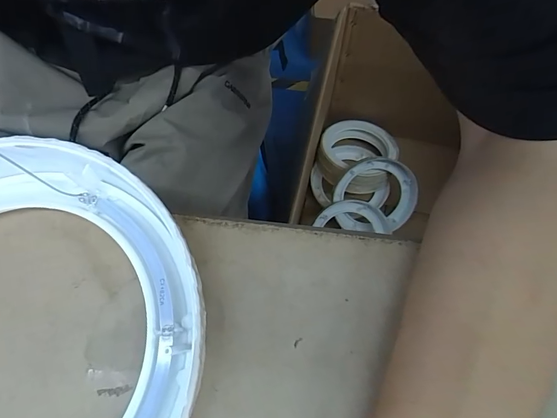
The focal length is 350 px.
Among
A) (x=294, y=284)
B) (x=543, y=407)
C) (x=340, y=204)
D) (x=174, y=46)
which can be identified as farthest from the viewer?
(x=340, y=204)

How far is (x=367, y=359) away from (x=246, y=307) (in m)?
0.070

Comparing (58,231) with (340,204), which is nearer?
(58,231)

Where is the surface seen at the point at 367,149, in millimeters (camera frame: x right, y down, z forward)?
(261, -175, 1028)

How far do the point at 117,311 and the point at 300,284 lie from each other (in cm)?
10.3

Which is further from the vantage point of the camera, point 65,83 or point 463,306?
point 65,83

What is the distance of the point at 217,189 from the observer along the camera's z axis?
0.329 meters

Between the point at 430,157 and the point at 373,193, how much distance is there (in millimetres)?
182

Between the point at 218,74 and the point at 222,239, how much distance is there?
21.4 cm

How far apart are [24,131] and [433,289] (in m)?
0.357

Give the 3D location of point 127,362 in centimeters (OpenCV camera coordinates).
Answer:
(-8.1, 8.2, 18.9)

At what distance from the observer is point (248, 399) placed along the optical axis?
182mm

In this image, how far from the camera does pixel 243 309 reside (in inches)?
7.73

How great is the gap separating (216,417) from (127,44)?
355 millimetres

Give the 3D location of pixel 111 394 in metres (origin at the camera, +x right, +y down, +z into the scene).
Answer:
(-0.087, 0.097, 0.185)

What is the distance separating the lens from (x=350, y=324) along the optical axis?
0.192 m

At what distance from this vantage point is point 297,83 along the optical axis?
122.1 centimetres

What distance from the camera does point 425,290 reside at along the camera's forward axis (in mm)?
179

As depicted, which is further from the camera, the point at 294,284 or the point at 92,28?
the point at 92,28

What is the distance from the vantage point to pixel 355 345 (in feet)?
0.615

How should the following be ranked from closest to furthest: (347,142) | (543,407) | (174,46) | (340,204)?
(543,407) → (174,46) → (340,204) → (347,142)

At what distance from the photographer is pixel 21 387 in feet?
0.614

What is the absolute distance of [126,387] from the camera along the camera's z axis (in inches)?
7.30
